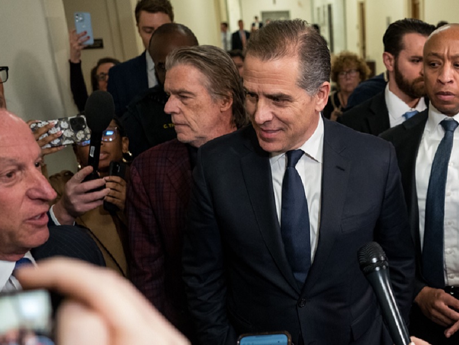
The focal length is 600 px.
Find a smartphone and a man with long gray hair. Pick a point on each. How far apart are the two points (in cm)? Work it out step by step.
Smartphone: pixel (68, 128), depth: about 152.6 cm
Man with long gray hair: pixel (173, 168), depth: about 151.0 cm
Offset across the image: about 29.1 cm
Depth offset = 152.6 - 151.0 = 1.6 cm
Straight-line distance = sqrt(offset across the image^2 + depth offset^2) = sqrt(29.1^2 + 1.6^2) = 29.1 cm
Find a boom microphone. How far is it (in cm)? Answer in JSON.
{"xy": [97, 125], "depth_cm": 147.4}
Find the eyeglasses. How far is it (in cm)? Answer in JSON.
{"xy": [104, 136], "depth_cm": 175.5}
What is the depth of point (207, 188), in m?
1.286
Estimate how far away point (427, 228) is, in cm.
150.5
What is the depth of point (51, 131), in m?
1.506
